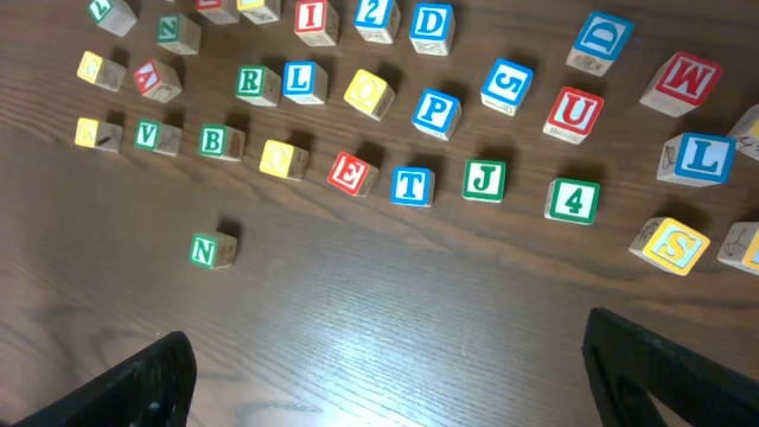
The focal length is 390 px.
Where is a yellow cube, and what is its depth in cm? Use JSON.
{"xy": [282, 158], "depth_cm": 34.7}
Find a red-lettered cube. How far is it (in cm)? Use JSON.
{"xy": [354, 173], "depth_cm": 32.7}
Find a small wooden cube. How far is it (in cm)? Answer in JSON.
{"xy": [670, 244], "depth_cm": 25.8}
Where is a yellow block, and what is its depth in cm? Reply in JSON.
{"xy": [368, 87], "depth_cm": 32.5}
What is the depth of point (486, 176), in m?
0.295
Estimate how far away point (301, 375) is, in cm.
37.0
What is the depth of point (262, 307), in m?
0.385
